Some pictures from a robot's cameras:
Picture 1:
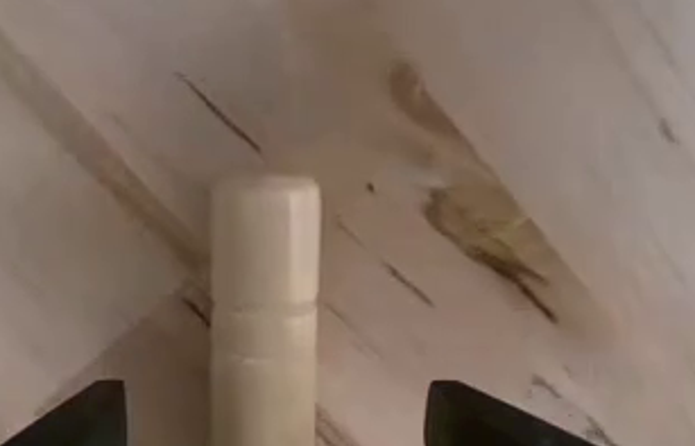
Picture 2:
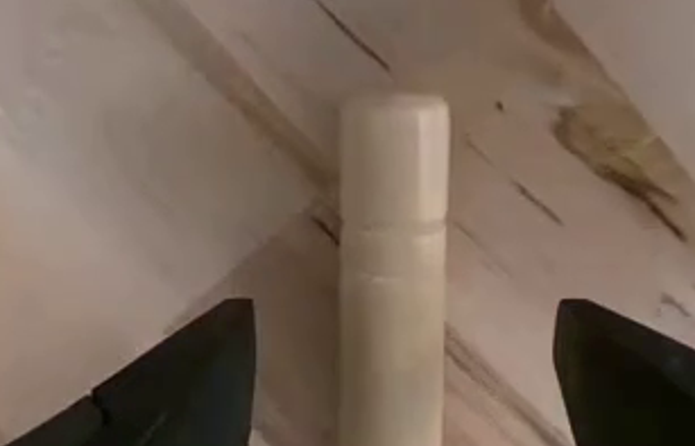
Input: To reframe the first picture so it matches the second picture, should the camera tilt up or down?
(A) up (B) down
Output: B
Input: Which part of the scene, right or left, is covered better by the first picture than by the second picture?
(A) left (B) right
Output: B
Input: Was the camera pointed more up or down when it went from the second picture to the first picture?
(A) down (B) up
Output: B
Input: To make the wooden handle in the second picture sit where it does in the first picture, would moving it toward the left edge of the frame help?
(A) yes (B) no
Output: A
